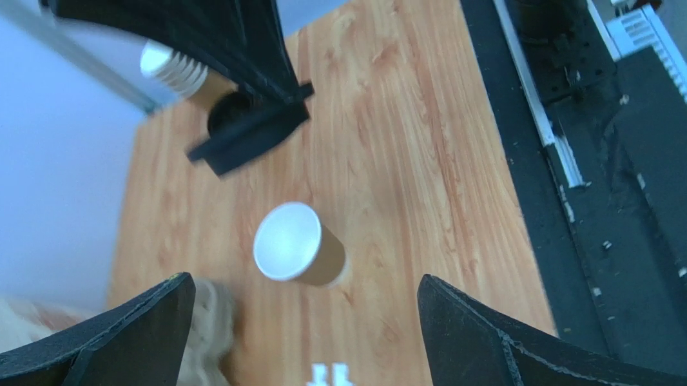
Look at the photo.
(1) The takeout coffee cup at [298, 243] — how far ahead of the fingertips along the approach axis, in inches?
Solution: The takeout coffee cup at [298, 243] is 9.7in ahead.
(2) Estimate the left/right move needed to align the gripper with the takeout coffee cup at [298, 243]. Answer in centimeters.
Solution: Should be 1.5cm to the left.
